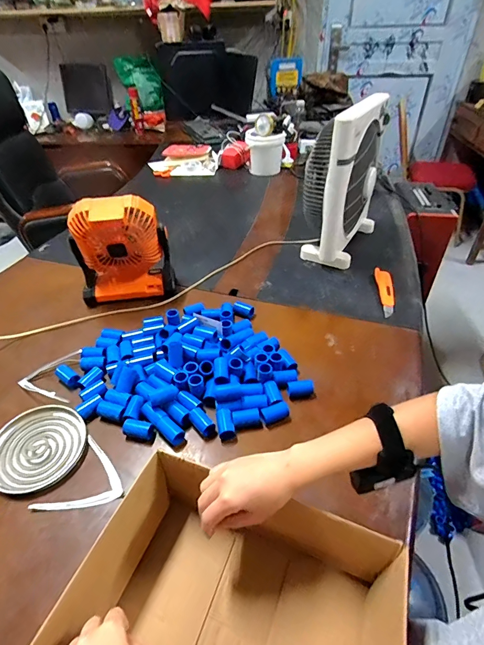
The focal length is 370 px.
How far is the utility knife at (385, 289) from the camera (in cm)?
89.2
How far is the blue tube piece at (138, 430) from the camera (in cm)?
60.7
